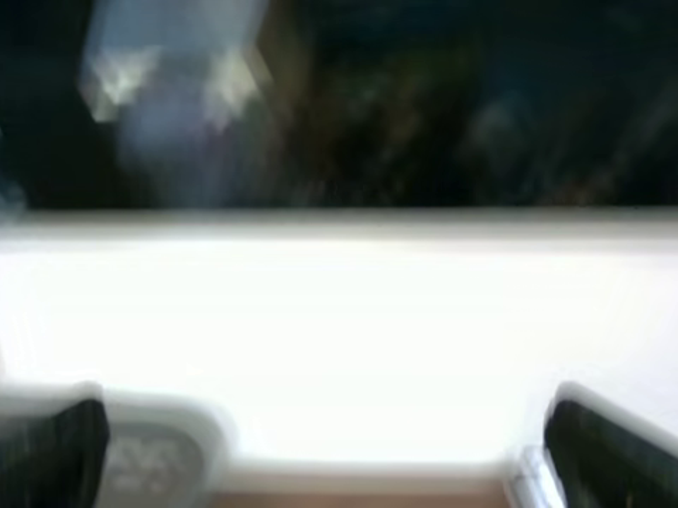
Give an estimate of the distance between the surface at (270, 240) and the surface at (462, 346). A rough figure will do.

The Euclidean distance from the surface at (270, 240) to the surface at (462, 346) measures 30 centimetres.

Tell me the distance between the camera and the surface at (341, 95). A rough figure will do.

Seen from the camera, the surface at (341, 95) lies at a depth of 60 centimetres.

How far is the surface at (341, 95) to the surface at (609, 364)? A rough figure will do.

The vector from the surface at (341, 95) to the surface at (609, 364) has a length of 51 centimetres.

camera to the surface at (653, 332) distance pls
A rough figure will do.

Relative to the camera, the surface at (653, 332) sits at a depth of 61 centimetres.

